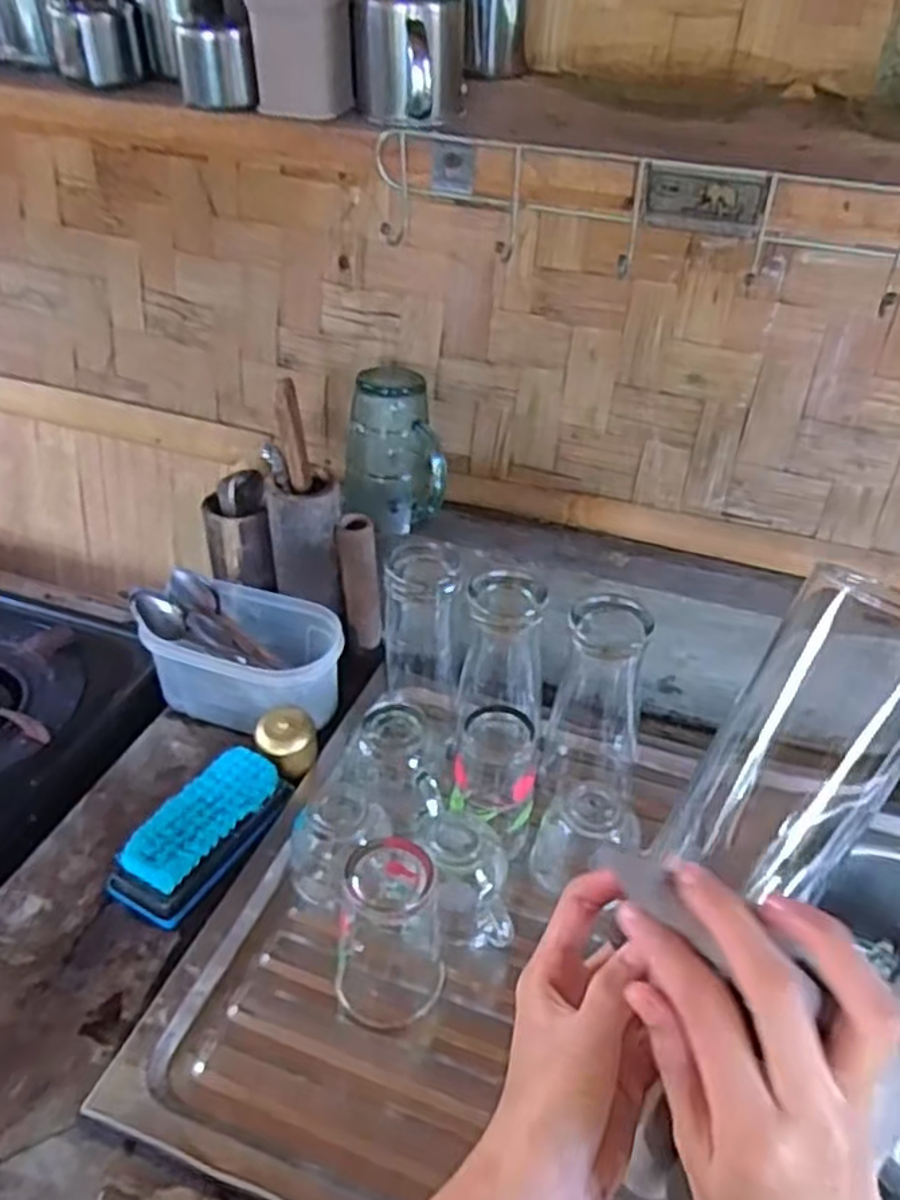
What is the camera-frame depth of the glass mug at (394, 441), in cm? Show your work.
Edge pixels: (391, 363), (390, 538)
True size parallel to the image plane ≈ 14.7 cm
Apparent size = √((391 − 390)² + (538 − 363)²) = 175 px
Focal length ≈ 850 px
Depth = focal length × true size ÷ apparent size = 850 × 14.7 ÷ 175 = 71.4 cm
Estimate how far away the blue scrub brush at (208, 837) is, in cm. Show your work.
Edge pixels: (267, 759), (128, 909)
True size parallel to the image plane ≈ 14.5 cm
Apparent size = √((267 − 128)² + (909 − 759)²) = 205 px
Depth = focal length × true size ÷ apparent size = 850 × 14.5 ÷ 205 = 60.1 cm
